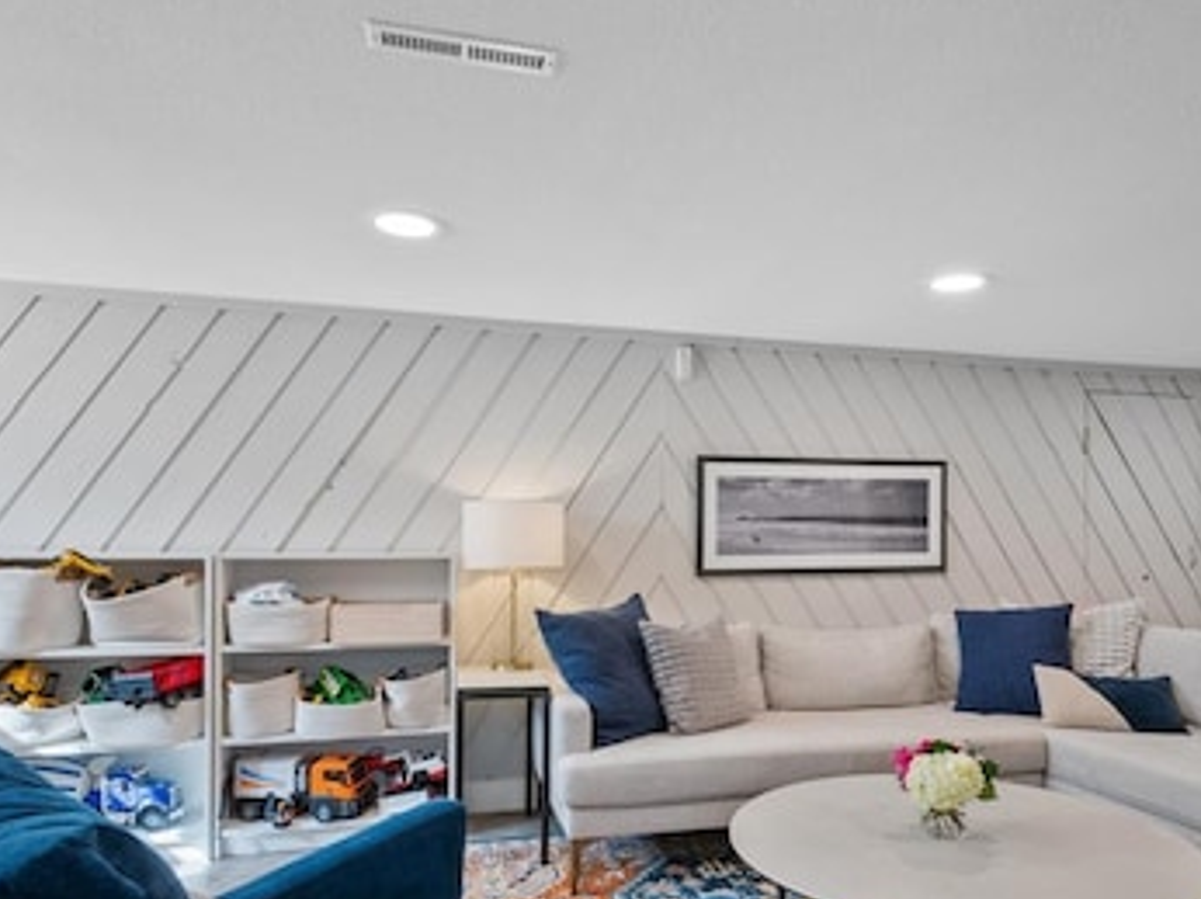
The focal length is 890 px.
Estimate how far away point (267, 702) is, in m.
3.227
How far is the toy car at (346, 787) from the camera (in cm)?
334.0
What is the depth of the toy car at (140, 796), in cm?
325.2
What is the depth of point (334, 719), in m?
3.293
